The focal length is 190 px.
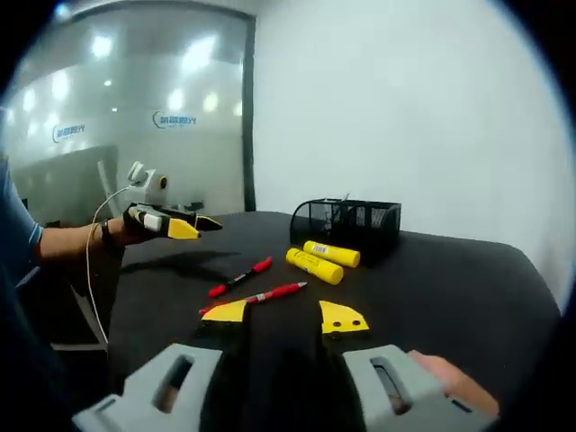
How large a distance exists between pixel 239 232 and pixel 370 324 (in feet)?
1.596

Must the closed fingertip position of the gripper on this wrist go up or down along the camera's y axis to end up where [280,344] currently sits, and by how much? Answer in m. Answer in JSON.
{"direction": "down", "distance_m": 0.065}

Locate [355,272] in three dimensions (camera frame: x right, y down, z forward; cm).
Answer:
(11.3, 9.3, 28.6)

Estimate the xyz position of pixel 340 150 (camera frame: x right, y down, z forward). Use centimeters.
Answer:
(19.8, -23.5, 64.6)

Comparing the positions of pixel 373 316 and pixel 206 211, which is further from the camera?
pixel 206 211

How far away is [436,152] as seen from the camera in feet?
1.274

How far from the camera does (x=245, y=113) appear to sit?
102.6 centimetres

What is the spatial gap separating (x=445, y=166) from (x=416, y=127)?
143 mm

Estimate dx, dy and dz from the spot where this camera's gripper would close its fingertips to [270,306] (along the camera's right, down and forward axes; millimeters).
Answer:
(-30, 55, 84)

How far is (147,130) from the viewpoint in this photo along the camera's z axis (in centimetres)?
69.5

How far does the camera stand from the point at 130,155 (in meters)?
0.661

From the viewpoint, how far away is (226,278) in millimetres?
283

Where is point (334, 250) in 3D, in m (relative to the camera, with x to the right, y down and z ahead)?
(0.084, 0.062, 0.323)

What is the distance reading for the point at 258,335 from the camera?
0.160 metres

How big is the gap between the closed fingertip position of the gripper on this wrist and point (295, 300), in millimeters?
109

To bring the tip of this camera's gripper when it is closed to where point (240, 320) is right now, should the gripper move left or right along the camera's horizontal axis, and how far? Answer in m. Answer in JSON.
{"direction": "left", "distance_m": 0.034}

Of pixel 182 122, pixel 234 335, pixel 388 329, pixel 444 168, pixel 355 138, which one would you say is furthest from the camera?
pixel 182 122

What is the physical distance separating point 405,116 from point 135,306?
75.2 centimetres

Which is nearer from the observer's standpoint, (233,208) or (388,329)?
(388,329)

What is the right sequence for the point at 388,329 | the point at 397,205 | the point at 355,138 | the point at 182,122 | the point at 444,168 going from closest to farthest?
the point at 388,329, the point at 397,205, the point at 444,168, the point at 355,138, the point at 182,122

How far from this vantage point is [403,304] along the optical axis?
0.181 metres

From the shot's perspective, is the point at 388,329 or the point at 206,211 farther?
the point at 206,211

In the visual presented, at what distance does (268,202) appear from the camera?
101.9 centimetres

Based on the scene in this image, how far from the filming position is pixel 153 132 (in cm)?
72.1

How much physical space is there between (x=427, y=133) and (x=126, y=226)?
2.455 feet

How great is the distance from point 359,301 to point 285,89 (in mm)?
943

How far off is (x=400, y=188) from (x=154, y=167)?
1048mm
